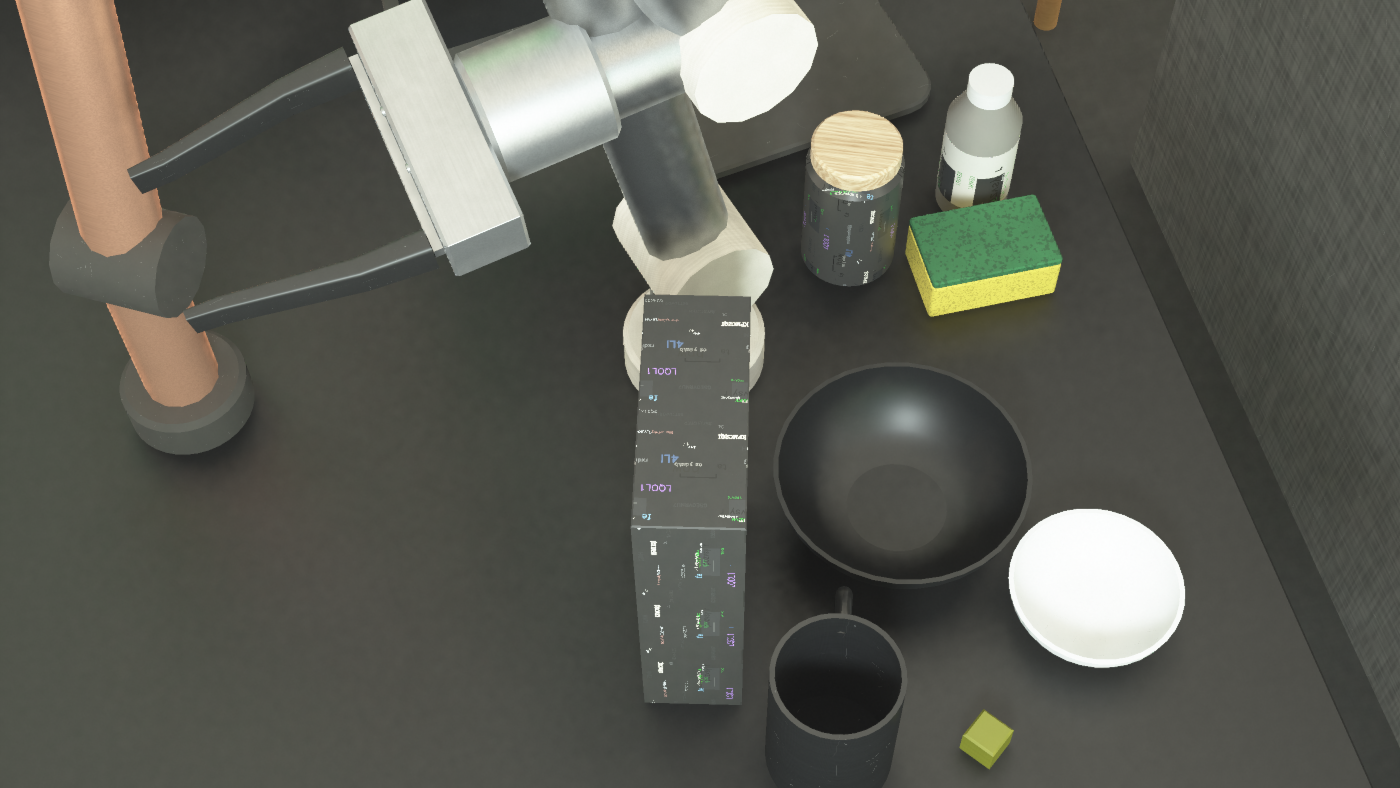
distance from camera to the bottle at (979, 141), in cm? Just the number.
127
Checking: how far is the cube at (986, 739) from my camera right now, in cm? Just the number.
110
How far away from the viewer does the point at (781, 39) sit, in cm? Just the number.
95
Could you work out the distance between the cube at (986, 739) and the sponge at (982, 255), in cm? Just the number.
34
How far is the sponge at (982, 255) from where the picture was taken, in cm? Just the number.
127
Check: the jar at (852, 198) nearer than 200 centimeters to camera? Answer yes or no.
yes
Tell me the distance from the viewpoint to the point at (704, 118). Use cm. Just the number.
138
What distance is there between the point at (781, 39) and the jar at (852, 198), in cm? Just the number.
29
